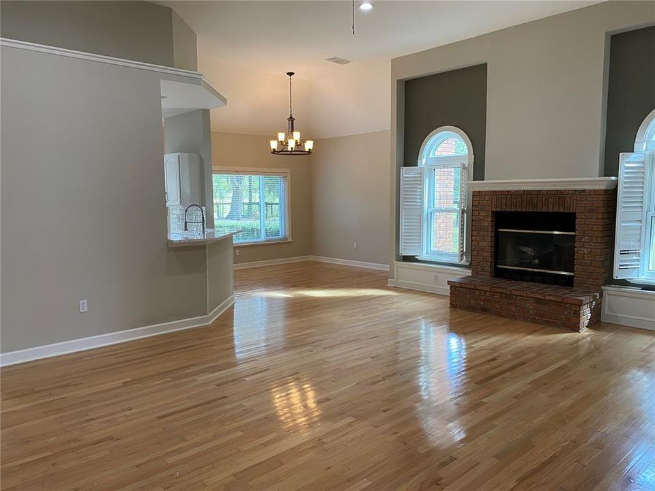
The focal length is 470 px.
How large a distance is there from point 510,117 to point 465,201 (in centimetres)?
123

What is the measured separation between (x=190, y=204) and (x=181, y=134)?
978mm

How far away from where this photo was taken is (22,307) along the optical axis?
13.4 ft

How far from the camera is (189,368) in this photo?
3994 mm

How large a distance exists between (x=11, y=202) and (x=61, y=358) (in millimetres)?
1421

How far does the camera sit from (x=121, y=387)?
3615 millimetres

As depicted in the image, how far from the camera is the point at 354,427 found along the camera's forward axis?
115 inches

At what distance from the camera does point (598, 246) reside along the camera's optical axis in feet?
16.8

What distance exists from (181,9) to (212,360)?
364 centimetres

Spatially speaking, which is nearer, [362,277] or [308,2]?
[308,2]

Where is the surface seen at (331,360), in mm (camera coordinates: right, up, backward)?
(33, -1009, -4145)

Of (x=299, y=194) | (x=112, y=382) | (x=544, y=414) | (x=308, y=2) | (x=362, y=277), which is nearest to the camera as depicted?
(x=544, y=414)

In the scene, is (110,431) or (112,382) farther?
(112,382)

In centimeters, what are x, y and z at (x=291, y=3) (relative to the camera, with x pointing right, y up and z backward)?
(-37, 252, -490)

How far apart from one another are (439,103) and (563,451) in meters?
5.31

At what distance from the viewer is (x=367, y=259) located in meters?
9.53

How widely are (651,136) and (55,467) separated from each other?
591 cm

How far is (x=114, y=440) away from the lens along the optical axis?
2.83 meters

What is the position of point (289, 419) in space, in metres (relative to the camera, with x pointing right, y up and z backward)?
(-0.24, -1.12, -3.04)

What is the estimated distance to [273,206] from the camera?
399 inches

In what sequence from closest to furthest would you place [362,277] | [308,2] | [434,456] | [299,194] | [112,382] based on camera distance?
[434,456] → [112,382] → [308,2] → [362,277] → [299,194]

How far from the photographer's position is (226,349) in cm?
448
